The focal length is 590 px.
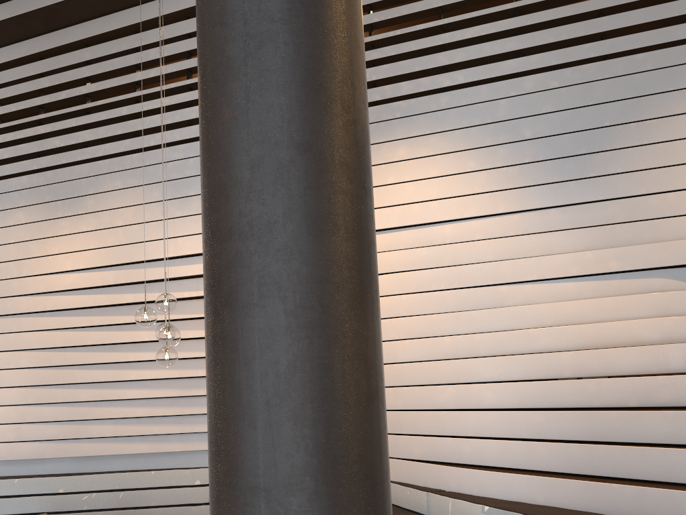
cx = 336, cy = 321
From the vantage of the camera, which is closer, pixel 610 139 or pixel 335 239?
pixel 335 239

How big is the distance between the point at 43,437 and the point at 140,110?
3.32 m

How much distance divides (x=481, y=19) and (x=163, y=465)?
16.3ft

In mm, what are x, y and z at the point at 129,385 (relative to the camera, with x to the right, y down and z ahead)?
(-2016, 629, 5766)

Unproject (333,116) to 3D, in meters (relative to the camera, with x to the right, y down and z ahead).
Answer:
(0.00, -0.40, 1.17)

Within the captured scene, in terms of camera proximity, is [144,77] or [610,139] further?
[144,77]

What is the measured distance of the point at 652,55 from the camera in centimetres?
424

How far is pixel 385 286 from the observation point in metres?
4.72

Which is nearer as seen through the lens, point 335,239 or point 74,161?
point 335,239

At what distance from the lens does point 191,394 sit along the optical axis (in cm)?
571

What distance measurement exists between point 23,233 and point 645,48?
572 centimetres

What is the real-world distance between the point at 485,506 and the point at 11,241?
5.19m

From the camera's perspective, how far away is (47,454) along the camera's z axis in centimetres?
583

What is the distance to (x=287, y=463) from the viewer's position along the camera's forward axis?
1062 millimetres

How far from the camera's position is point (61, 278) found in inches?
226

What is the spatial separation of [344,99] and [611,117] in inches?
150

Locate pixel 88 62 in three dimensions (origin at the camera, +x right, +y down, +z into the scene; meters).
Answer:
(-2.52, -2.64, 6.02)

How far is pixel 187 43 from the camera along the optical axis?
5.59 meters

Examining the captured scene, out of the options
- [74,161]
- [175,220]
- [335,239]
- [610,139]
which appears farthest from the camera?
[74,161]

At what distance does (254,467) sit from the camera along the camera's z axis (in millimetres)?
1075

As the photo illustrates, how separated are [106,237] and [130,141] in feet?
3.05

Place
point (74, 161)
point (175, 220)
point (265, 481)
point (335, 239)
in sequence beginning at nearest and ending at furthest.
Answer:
point (265, 481) → point (335, 239) → point (175, 220) → point (74, 161)

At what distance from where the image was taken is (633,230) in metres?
4.18
